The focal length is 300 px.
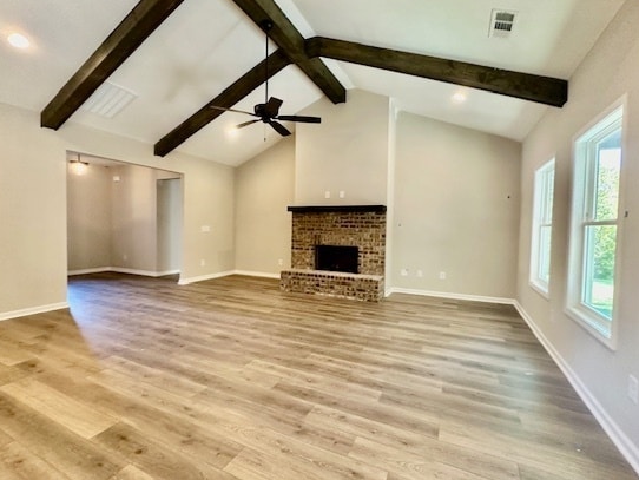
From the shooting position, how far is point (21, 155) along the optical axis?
384cm

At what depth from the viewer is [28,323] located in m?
3.64

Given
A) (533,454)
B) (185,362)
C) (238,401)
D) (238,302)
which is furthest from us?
(238,302)

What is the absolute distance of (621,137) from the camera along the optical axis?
1.93 m

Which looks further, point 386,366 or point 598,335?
point 386,366

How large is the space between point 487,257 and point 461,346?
8.21 ft

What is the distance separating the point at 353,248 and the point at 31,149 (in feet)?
16.7

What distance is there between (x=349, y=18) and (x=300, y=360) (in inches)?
144

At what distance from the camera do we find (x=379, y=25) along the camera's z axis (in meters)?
3.23

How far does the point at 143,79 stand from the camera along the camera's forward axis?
13.4 ft

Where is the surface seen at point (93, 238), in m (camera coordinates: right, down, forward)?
(-5.85, -0.03, 7.54)

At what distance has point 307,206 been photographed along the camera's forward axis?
5771mm

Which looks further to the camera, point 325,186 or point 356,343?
point 325,186

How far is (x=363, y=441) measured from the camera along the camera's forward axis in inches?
70.2

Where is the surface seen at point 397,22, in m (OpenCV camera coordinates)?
(0.80, -2.24, 3.07)

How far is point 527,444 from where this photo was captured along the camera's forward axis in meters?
1.81

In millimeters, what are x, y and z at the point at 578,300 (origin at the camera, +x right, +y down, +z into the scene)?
(2290, 531, 2726)

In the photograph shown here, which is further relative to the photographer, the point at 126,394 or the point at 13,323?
the point at 13,323

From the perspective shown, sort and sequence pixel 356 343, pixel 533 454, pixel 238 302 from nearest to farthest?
pixel 533 454 → pixel 356 343 → pixel 238 302

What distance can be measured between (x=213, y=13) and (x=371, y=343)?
4.21 metres

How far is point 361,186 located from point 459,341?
309 cm

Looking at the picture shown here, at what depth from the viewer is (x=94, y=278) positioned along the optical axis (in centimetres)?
664

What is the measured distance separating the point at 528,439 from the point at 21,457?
9.42 ft
